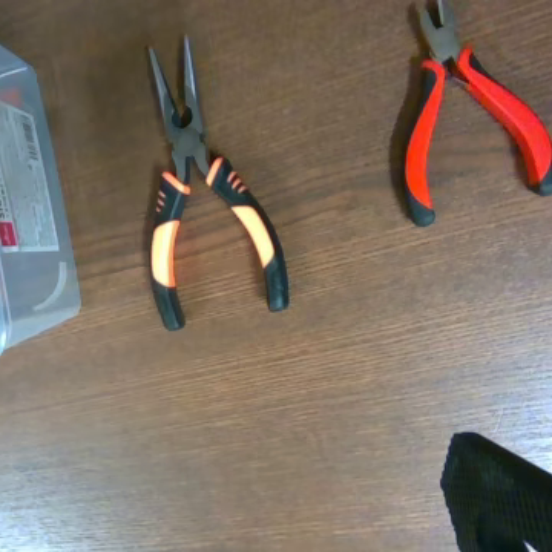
- Work out how far left or right the red-handled pliers at pixel (509, 109) is from the claw.
A. 5.8 inches to the right B. 5.8 inches to the left
- A. 5.8 inches to the right
- Given the wrist camera frame, should the end effector be moved up or down to point directly at the red-handled pliers at pixel (509, 109)?
A. up B. down
- A. up
- how far do I still have to push forward to be even with the red-handled pliers at pixel (509, 109)
A. 7.1 inches B. 11.9 inches
- A. 7.1 inches
